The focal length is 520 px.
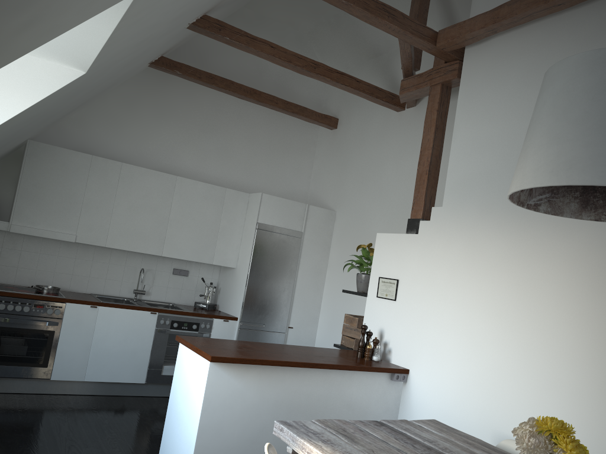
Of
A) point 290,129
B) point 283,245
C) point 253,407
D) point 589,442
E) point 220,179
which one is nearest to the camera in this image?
point 589,442

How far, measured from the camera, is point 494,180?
378 cm

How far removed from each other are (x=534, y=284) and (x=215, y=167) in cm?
425

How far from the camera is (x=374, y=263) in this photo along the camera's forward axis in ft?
15.6

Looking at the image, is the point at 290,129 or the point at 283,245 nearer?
the point at 283,245

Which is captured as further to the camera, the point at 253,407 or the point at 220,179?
the point at 220,179

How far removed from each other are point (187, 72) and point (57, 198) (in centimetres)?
197

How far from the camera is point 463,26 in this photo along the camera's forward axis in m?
3.99

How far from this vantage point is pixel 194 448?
10.8 feet

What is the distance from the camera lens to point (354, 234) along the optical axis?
20.3 ft

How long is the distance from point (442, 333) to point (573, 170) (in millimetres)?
2391

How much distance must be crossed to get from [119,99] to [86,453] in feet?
12.5

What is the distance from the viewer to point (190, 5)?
11.8ft

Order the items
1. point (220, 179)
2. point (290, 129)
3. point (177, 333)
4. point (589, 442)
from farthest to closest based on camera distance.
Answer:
point (290, 129) > point (220, 179) > point (177, 333) > point (589, 442)

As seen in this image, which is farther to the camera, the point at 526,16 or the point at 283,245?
the point at 283,245

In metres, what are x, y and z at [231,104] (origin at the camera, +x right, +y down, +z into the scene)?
(-0.90, -1.56, 6.66)

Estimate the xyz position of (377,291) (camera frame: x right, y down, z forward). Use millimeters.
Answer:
(659, 571, 4621)

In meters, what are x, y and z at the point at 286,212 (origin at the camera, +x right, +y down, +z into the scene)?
(-0.19, -0.17, 6.21)

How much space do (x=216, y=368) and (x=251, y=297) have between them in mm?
2602

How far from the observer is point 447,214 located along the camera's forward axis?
4105 mm

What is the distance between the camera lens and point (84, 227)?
17.5ft

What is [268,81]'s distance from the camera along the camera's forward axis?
273 inches

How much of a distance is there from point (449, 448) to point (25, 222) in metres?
4.36
